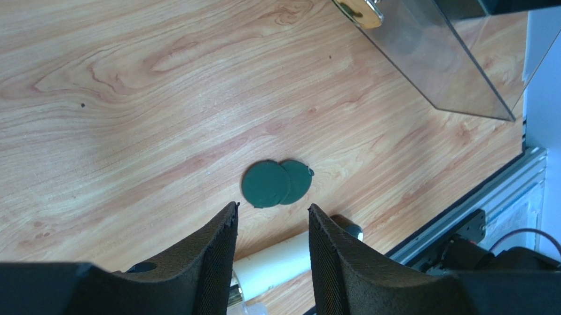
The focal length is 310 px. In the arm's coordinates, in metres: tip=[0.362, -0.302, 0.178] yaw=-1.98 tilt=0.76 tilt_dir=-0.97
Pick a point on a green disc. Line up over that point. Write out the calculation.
Green disc: at (266, 183)
Spot straight below the gripper: (196, 153)
Offset right in the image ≈ 0.071 m
Offset up in the image ≈ -0.037 m
Image right, in the arm's axes = (cos(yaw), sin(yaw)) = (cos(-1.98), sin(-1.98)) = (-0.398, -0.917)
Image up, in the arm's axes = (-sin(yaw), cos(yaw)) = (0.917, -0.398)
Move = offset right × image right + offset up × image up = 0.071 × (-0.398, -0.917) + (-0.037) × (0.917, -0.398) = (-0.062, -0.050) m
Goal = tip + move = (0.362, -0.302) + (-0.062, -0.050) = (0.300, -0.352) m
Distance to move = √((-0.062)² + (-0.050)²) = 0.080 m
Already lined up (within 0.02 m)? 0.080 ≥ 0.02, so no
